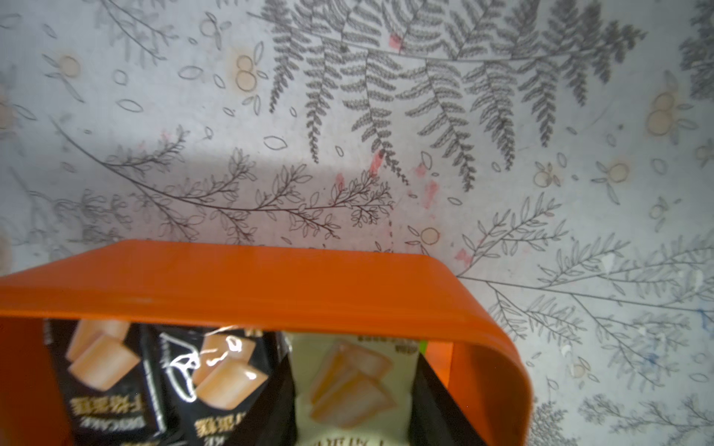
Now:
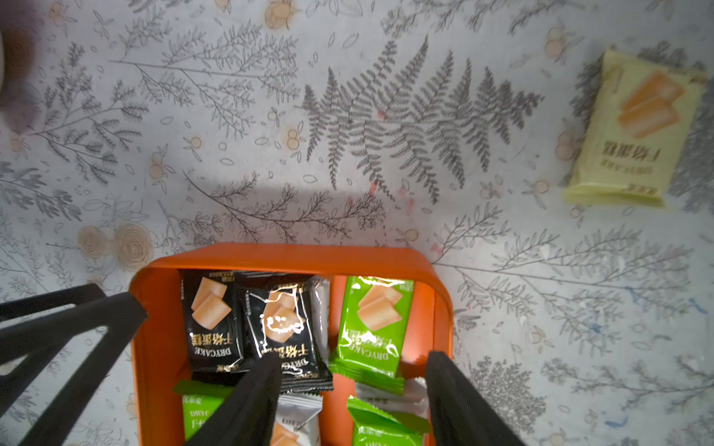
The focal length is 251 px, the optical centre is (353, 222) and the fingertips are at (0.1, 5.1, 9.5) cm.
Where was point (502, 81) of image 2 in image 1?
[590, 1]
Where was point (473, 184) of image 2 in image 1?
[525, 164]
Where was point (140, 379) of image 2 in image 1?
out of view
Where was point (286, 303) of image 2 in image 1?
[234, 353]
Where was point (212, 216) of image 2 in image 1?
[112, 197]
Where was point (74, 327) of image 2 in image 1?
out of view
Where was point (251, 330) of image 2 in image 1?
[177, 391]
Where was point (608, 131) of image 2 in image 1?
out of view
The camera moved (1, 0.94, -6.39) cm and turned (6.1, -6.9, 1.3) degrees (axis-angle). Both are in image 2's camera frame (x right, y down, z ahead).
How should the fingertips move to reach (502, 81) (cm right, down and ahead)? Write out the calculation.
Match in image 1: (590, 1)
Lens distortion: small
With the camera's turn undone = (590, 1) rotated by (-6.1, 6.9, -1.3) degrees = (623, 15)
Disparity in x = 623 - 502 = 121 px
Pixels from centre = 623 - 353 = 270 px
Depth = (focal length · move right - pixels from centre · move ahead) / disparity = (251 · 1 - 270 · (-6.39)) / 121 = (251 - (-1725.3)) / 121 = 1976.3 / 121 = 16.3 cm
Right of the camera ≈ 9.7 cm
Down from the camera ≈ -8.6 cm
Offset = (right, down, depth) - fingertips = (9.7, -8.6, 16.3) - (0.1, 5.1, 9.5) = (9.6, -13.7, 6.8) cm
Would the fingertips close on that exact spot? no
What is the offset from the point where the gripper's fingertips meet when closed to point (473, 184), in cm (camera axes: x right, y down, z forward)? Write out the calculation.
Match in image 1: (525, 164)
Lens distortion: small
With the camera's turn undone = (525, 164) rotated by (-6.1, 6.9, -1.3) degrees = (568, 183)
Disparity in x = 568 - 473 = 95 px
Pixels from centre = 568 - 353 = 215 px
Depth = (focal length · move right - pixels from centre · move ahead) / disparity = (251 · 1 - 215 · (-6.39)) / 95 = (251 - (-1373.85)) / 95 = 1624.85 / 95 = 17.1 cm
Right of the camera = (x - centre x) · depth / focal length = (473 - 353) · 17.1 / 251 = 8.2 cm
Down from the camera = (y - centre y) · depth / focal length = (184 - 222) · 17.1 / 251 = -2.6 cm
Offset = (right, down, depth) - fingertips = (8.2, -2.6, 17.1) - (0.1, 5.1, 9.5) = (8.1, -7.7, 7.6) cm
Would the fingertips close on that exact spot? no
